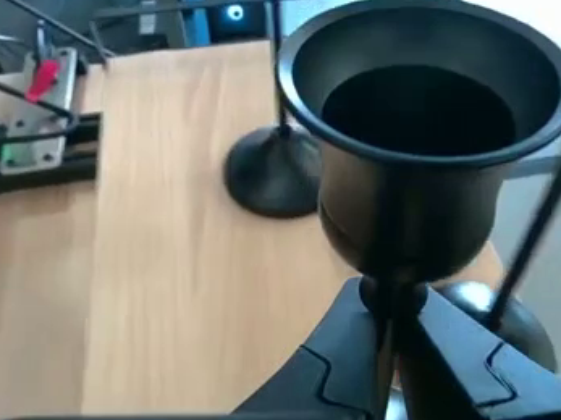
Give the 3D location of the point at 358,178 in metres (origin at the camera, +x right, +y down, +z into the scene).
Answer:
(0.011, -0.004, 0.074)

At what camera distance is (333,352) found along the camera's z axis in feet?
0.236

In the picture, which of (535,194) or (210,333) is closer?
(210,333)

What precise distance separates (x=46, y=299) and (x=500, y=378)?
0.423m

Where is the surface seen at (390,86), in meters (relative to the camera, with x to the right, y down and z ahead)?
(0.020, -0.022, 0.094)

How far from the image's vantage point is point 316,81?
0.089m

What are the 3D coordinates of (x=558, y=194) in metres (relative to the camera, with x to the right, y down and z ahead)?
(0.080, -0.005, 0.142)

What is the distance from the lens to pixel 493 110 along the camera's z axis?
86 millimetres

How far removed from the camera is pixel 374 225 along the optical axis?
3.10 inches

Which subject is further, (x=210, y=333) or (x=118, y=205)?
(x=118, y=205)

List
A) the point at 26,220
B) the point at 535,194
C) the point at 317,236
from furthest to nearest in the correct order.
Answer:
the point at 535,194, the point at 26,220, the point at 317,236

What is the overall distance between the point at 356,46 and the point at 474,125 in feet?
0.082

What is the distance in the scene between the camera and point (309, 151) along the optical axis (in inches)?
11.14

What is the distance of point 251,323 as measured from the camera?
0.775 feet

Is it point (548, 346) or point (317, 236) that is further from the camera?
point (317, 236)

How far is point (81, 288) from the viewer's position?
433mm

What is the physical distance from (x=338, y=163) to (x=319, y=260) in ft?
0.606

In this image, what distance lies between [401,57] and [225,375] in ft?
0.547

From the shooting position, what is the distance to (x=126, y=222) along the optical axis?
0.281 metres

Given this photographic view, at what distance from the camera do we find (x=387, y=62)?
0.093 meters

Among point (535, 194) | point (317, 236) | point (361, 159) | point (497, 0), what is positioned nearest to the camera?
point (361, 159)

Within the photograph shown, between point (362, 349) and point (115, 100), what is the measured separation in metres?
0.312

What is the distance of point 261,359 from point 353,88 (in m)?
0.158
